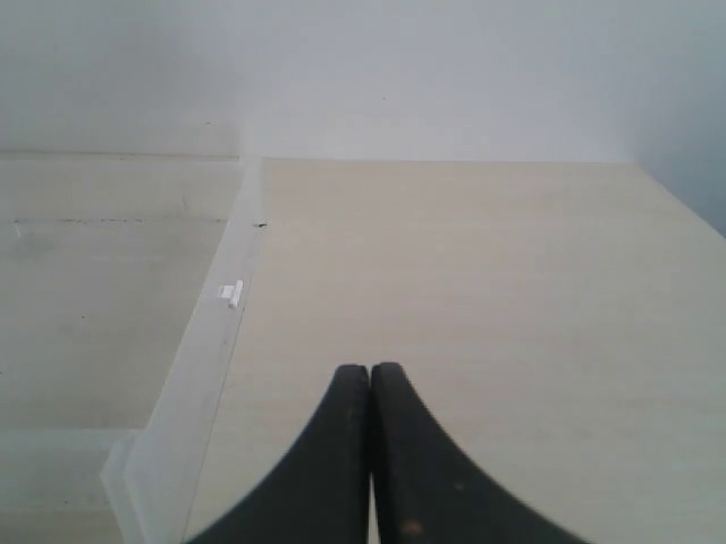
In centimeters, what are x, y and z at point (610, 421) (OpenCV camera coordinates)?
(15.7, 10.8, 35.5)

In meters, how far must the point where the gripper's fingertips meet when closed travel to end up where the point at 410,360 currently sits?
0.280

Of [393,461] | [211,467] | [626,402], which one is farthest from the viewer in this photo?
[626,402]

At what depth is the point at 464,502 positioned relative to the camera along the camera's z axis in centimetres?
6.8

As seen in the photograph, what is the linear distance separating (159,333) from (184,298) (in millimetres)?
43

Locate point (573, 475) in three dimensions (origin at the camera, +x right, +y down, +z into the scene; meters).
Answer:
(0.120, 0.128, 0.320)

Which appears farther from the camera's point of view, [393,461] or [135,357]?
[135,357]

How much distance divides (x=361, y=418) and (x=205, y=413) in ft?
0.881

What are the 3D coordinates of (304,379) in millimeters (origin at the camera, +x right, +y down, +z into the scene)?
(-38, 87, 377)

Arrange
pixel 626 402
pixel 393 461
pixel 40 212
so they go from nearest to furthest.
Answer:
pixel 393 461 < pixel 626 402 < pixel 40 212

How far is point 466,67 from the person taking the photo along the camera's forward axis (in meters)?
0.646

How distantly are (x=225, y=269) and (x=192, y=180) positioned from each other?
0.543ft

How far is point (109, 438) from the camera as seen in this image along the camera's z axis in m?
0.254

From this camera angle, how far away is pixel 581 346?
415 millimetres

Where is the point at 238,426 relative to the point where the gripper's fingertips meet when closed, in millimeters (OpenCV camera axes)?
(-76, 74, 222)

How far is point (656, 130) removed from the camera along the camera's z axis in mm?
702

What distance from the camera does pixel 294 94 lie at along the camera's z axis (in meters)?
0.659

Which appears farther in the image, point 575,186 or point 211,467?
point 575,186

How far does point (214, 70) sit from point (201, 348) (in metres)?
0.414

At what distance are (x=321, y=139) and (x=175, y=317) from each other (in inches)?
13.21

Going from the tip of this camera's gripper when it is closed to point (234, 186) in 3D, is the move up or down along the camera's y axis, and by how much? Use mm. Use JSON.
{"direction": "up", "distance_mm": 93}

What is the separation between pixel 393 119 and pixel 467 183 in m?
0.120

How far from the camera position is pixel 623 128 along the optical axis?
27.49 inches

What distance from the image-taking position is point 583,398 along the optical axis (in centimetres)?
37.1

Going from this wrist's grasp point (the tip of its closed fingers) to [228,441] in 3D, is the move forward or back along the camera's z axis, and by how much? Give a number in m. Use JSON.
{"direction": "forward", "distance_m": 0.213}

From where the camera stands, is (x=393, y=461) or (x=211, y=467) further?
(x=211, y=467)

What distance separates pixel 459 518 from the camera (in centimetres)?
6.5
